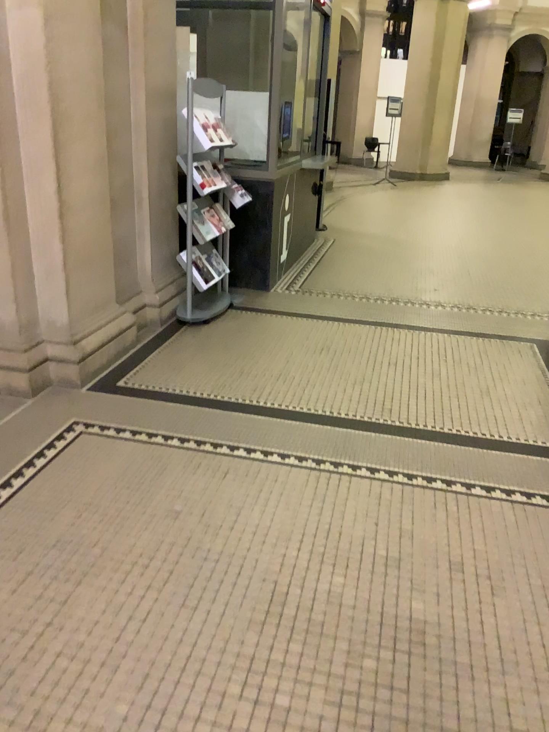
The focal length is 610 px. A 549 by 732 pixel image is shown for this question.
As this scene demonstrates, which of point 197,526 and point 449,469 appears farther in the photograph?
point 449,469

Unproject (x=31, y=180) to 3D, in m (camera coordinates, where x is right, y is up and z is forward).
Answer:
(-1.16, 0.85, 2.91)

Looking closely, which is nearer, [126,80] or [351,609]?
[351,609]

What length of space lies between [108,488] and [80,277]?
1.32 meters

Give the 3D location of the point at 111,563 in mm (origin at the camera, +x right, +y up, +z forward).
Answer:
(-547, -694, 2051)

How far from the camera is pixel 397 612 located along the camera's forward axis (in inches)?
74.9

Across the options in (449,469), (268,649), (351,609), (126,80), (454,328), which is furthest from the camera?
(454,328)

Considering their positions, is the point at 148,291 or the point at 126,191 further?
the point at 148,291

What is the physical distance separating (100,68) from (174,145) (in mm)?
1061

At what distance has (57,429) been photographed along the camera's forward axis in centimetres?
287

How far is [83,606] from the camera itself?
1867 millimetres

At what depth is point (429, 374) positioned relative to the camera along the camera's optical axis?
3693 millimetres

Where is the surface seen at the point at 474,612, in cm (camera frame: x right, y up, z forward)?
(64, -80, 192)

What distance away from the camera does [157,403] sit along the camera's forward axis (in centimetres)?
317

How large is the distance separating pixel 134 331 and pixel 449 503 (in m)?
2.40

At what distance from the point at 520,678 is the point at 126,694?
42.8 inches

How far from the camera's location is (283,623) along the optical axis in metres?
1.84

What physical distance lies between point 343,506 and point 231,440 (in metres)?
0.69

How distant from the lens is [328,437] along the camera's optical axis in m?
2.93

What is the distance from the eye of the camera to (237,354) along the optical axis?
3.85 meters

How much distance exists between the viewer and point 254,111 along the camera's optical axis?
4.95 m

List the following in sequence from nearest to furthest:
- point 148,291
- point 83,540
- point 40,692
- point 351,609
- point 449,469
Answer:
point 40,692
point 351,609
point 83,540
point 449,469
point 148,291

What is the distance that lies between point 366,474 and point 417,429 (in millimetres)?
528
